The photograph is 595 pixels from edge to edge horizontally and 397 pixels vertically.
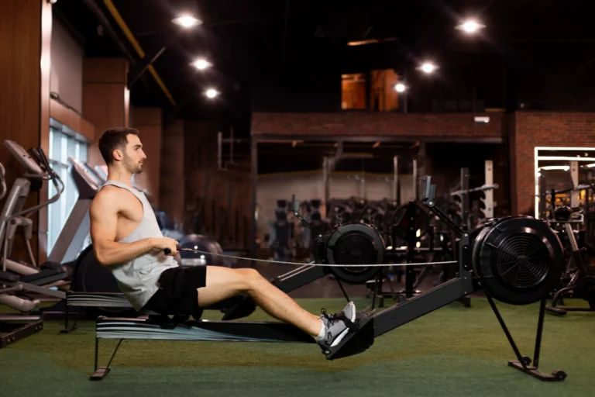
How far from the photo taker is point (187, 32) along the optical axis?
1077 cm

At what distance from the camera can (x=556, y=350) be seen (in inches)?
164

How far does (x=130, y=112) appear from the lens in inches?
653

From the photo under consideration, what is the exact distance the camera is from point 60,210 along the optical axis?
10.4m

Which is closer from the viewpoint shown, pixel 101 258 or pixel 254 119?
pixel 101 258

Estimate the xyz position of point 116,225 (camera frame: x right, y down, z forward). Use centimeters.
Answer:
(-84, 12, 311)

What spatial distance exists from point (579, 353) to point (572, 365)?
0.39 metres

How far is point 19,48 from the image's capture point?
7.31 metres

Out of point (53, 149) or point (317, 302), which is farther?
point (53, 149)

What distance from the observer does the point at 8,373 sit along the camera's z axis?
11.6ft

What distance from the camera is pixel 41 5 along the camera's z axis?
24.0ft

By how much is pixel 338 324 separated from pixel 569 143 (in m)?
11.0

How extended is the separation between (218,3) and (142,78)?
14.1ft

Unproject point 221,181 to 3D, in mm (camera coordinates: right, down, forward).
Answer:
(-2180, -498, 19188)

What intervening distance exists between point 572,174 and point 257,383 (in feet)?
17.8

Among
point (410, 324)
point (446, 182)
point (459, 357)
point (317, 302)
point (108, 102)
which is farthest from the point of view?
point (446, 182)

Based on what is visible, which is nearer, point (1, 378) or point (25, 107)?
point (1, 378)

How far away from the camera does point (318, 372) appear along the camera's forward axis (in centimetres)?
352

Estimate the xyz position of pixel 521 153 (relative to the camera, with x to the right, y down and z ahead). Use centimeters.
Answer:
(435, -88, 1307)

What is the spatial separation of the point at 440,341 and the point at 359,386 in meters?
1.46

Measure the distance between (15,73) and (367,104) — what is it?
7.74m

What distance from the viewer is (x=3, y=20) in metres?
7.29

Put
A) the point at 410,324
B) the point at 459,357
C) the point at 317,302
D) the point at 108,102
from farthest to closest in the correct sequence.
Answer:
the point at 108,102 → the point at 317,302 → the point at 410,324 → the point at 459,357
